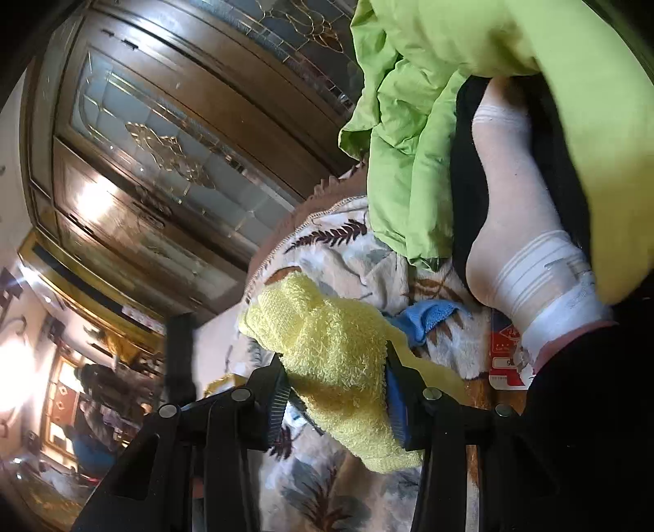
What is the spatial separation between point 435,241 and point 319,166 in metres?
0.864

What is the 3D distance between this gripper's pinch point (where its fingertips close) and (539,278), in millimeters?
151

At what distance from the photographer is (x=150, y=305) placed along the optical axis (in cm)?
224.0

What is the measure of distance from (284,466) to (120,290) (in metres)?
2.865

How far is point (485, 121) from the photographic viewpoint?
152 millimetres

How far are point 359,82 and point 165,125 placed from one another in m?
0.840

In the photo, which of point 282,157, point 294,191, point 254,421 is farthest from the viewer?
point 294,191

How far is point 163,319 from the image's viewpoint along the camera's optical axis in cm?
232.6

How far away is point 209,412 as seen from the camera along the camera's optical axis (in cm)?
6.7

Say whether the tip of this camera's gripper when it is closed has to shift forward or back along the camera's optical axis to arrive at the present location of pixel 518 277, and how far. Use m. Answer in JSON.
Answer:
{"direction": "forward", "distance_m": 0.023}

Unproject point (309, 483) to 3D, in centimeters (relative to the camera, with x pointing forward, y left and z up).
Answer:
(25.1, 3.0, -26.1)

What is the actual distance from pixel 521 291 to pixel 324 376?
0.156m

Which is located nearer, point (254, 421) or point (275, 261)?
point (254, 421)

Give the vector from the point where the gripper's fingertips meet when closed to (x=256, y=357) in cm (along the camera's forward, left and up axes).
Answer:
(33.9, 15.1, -11.0)

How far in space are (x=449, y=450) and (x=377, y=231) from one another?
0.350m

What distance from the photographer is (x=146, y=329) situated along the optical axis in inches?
86.95

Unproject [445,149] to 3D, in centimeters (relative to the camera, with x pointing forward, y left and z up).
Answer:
(23.1, -12.5, 14.6)

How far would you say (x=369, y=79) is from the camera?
11.49 inches

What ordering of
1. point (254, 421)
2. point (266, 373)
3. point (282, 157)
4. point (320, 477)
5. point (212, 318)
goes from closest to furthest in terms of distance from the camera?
1. point (254, 421)
2. point (266, 373)
3. point (320, 477)
4. point (282, 157)
5. point (212, 318)

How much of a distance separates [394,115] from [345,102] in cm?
57.6

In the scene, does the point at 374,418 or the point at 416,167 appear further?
the point at 416,167

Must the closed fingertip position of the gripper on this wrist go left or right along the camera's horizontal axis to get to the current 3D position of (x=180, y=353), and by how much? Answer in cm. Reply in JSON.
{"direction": "left", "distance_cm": 12.1}

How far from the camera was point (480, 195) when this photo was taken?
212 millimetres

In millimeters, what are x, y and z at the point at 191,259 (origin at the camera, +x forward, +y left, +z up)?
(1530, 963, 155)

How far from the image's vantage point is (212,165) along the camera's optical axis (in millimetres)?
975

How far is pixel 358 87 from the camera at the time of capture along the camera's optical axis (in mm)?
691
